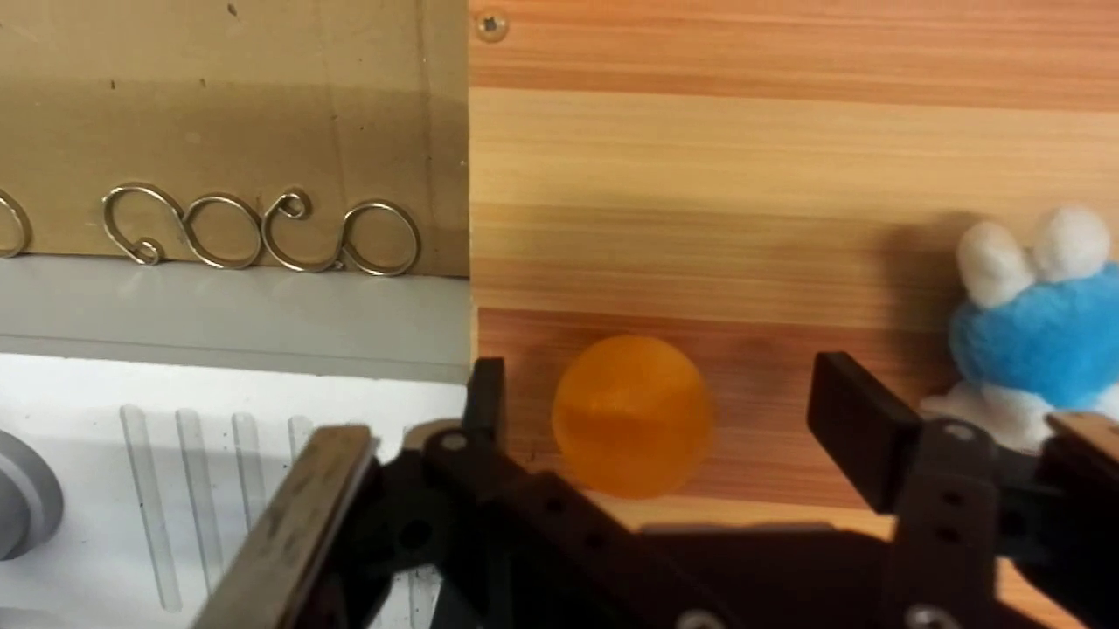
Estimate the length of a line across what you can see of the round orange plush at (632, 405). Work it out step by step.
Real span ≈ 5.1 cm
Edge pixels: (632, 335), (632, 499)
Span in pixels = 499 − 335 = 164 px
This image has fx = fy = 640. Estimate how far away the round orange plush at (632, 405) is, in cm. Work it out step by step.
Depth = focal length × real span / span in pixels = 640 × 5.1 / 164 = 19.9 cm
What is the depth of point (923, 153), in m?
0.179
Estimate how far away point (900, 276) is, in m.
0.192
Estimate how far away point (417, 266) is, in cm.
30.0
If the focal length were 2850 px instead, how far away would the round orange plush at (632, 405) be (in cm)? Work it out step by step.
Depth = focal length × real span / span in pixels = 2850 × 5.1 / 164 = 88.6 cm
